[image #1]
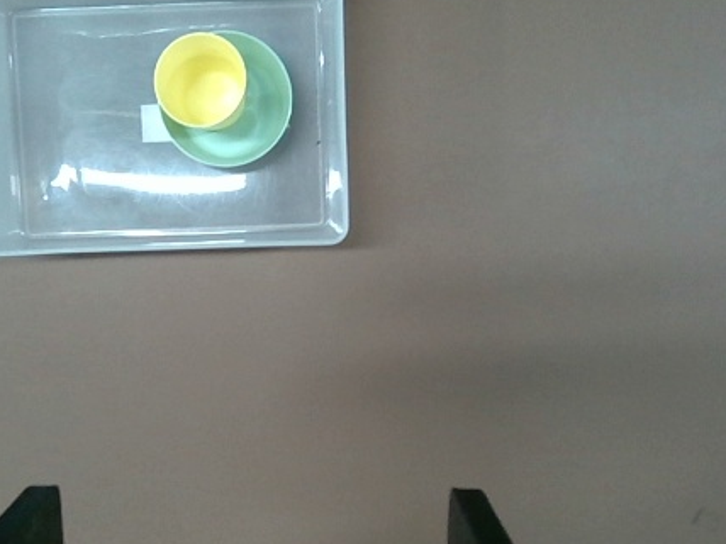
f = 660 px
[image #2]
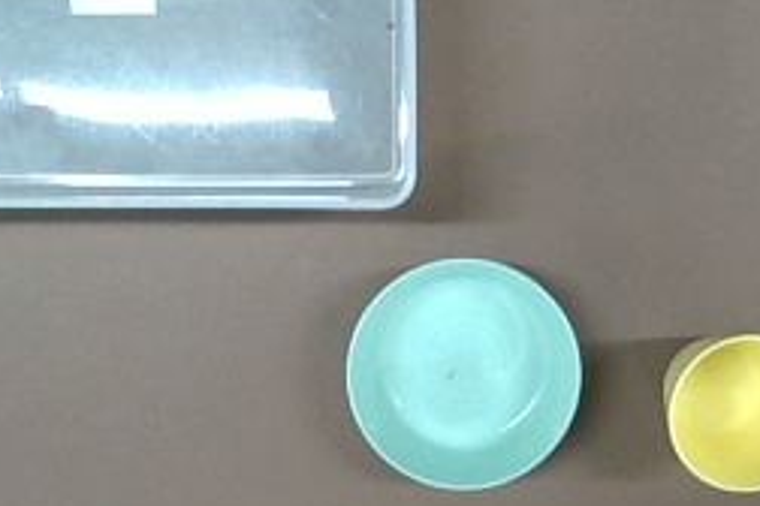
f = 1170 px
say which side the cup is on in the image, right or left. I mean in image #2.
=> right
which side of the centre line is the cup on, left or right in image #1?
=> left
